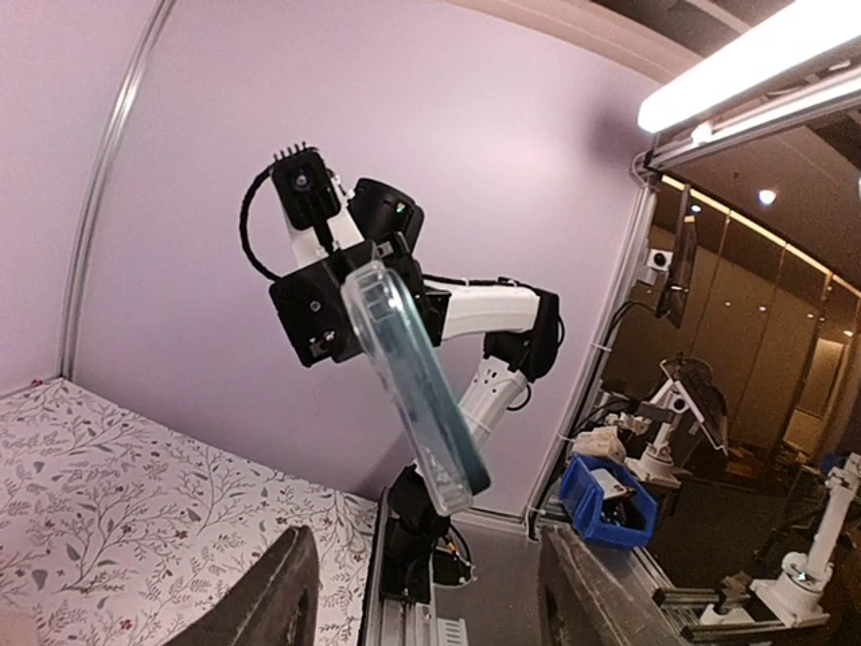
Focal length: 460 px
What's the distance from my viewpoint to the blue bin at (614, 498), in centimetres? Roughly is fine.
The blue bin at (614, 498) sits about 83 cm away.

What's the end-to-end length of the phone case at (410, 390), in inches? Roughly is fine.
Approximately 3 in.

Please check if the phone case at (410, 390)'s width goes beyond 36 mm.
no

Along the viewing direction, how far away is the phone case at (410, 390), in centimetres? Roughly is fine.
It's about 12 cm away.

